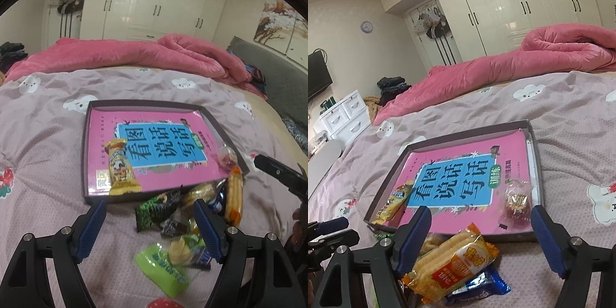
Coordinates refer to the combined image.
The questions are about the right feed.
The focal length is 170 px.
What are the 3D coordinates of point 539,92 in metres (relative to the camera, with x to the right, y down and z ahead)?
(0.215, -0.180, 0.415)

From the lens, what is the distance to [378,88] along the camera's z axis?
2.073 m

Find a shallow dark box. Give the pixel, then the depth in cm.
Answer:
(534, 147), 25.1 cm

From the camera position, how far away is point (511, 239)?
0.530 ft

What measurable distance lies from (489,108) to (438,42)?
3189mm

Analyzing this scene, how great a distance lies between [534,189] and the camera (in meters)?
0.205

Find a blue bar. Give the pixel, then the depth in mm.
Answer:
[484, 286], 128 mm

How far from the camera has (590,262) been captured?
4.5 cm

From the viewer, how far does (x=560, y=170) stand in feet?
0.703

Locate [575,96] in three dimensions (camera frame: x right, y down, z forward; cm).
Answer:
(27.4, -14.7, 32.2)

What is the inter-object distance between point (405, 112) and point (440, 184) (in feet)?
1.836

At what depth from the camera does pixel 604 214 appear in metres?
0.134

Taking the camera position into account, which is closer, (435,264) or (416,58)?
(435,264)

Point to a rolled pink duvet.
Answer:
(565,47)

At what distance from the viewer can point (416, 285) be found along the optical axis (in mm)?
116

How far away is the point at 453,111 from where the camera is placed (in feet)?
1.693

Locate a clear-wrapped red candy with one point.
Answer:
(518, 203)

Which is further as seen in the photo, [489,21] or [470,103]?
[489,21]

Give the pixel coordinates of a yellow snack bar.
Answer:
[393, 203]

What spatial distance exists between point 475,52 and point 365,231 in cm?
266.9

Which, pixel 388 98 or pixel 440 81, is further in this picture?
pixel 388 98

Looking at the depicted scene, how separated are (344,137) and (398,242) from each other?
163.4 centimetres

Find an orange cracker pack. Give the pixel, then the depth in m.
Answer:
(454,264), 0.130 m
